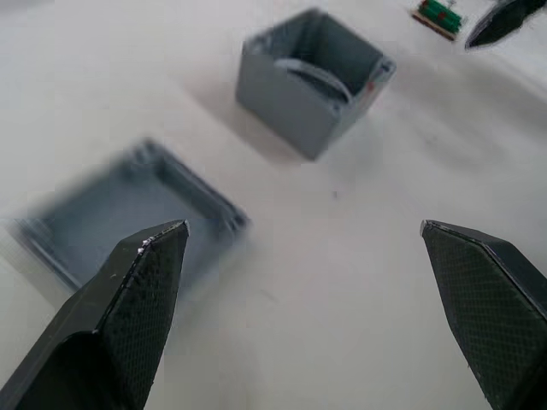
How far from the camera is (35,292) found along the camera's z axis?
13.5 cm

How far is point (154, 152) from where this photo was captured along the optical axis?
6.74 inches

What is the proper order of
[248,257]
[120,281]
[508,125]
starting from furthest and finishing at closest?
[508,125] > [248,257] > [120,281]

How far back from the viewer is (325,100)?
0.635ft

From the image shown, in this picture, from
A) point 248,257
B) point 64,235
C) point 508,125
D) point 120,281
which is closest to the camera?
point 120,281

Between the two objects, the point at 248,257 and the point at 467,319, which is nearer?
the point at 467,319

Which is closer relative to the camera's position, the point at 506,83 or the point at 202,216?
the point at 202,216

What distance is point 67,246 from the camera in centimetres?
14.2

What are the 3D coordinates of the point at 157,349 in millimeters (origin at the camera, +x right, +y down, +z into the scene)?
(-26, 33, 75)

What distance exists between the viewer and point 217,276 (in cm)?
16.2

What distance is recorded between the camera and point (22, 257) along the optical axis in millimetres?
140

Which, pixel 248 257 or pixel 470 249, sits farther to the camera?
pixel 248 257

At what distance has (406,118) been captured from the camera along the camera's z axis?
0.263m

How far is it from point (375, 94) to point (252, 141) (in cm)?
9.2

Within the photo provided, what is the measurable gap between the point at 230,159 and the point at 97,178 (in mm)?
74

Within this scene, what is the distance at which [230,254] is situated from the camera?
17.0 cm

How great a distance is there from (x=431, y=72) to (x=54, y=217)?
315 mm

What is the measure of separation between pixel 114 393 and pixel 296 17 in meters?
0.218

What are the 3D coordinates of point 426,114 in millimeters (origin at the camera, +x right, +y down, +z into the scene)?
(124, -73, 272)

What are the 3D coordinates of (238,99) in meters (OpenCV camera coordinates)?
(-0.024, -0.071, 0.227)

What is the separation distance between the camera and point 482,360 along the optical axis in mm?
71

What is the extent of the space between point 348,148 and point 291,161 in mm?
45

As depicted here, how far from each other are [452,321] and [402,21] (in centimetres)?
34.5
